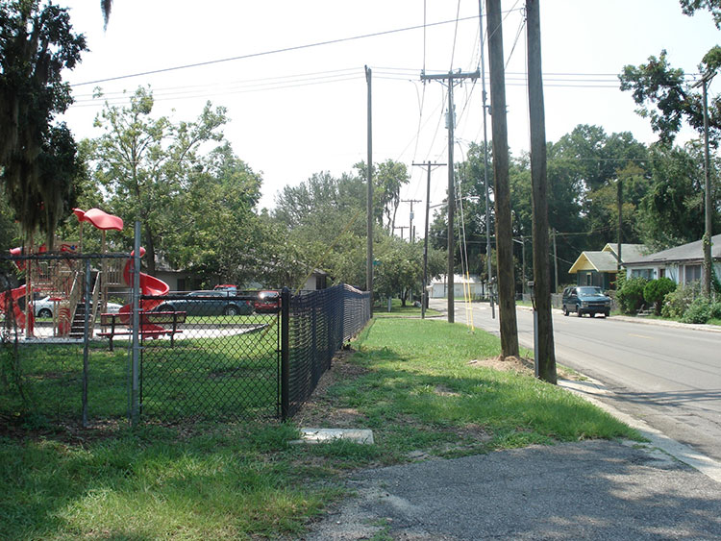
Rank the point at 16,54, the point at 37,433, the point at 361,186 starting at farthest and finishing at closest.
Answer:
1. the point at 361,186
2. the point at 16,54
3. the point at 37,433

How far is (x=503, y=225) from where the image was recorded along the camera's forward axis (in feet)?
39.7

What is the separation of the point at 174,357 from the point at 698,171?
4419cm

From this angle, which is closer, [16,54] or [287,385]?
[287,385]

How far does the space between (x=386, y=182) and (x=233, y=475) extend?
76011 millimetres

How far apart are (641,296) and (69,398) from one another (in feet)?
119

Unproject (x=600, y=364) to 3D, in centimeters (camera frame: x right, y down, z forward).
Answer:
(551, 216, 1383)

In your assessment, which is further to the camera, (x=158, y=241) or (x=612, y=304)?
(x=612, y=304)

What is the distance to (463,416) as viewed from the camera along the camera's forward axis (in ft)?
22.4

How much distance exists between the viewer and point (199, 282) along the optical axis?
41.8 meters

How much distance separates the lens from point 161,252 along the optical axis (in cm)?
3609

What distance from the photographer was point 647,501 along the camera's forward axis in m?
4.41

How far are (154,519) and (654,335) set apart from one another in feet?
68.9

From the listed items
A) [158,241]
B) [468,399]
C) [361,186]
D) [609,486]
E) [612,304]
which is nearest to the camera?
[609,486]

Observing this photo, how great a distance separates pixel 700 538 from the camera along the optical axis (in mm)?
3752

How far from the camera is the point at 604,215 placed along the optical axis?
78.3 m

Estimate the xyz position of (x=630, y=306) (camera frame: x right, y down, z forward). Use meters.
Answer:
(16.73, 2.21, 37.38)

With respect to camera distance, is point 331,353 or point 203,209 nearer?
point 331,353

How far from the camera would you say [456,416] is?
22.3 feet

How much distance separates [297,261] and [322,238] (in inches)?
545

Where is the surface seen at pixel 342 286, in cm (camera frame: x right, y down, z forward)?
(-39, 35, 1305)

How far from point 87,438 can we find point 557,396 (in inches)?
231

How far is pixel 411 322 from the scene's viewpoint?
27984mm
